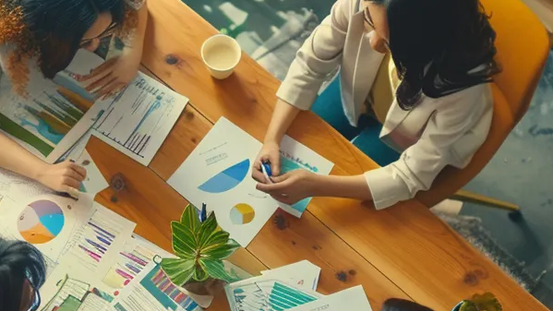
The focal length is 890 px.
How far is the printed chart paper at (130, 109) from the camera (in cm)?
217.8
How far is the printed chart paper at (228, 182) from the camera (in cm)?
209.0
